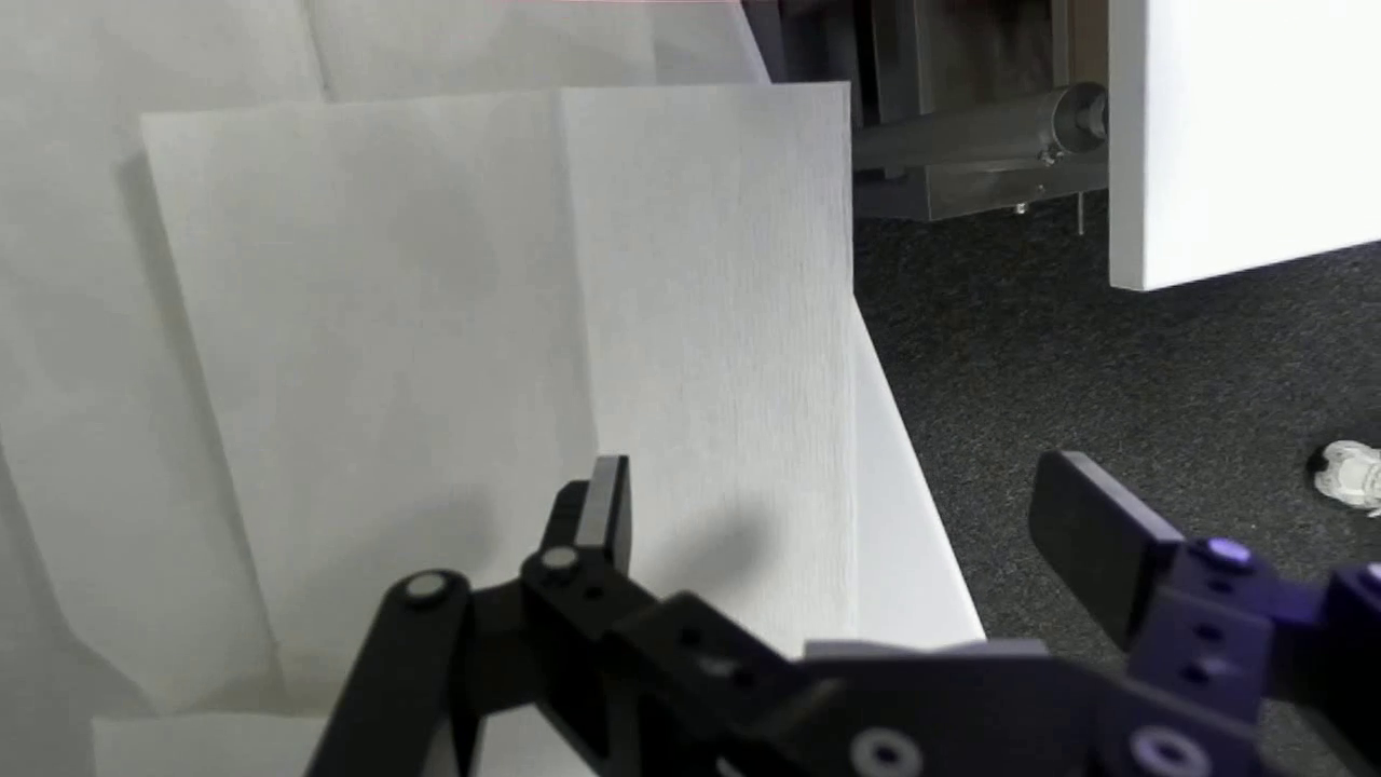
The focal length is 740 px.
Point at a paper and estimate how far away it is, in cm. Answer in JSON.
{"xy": [707, 163], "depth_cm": 17.6}
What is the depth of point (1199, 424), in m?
1.26
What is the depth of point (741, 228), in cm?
18.3
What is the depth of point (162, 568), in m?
0.18
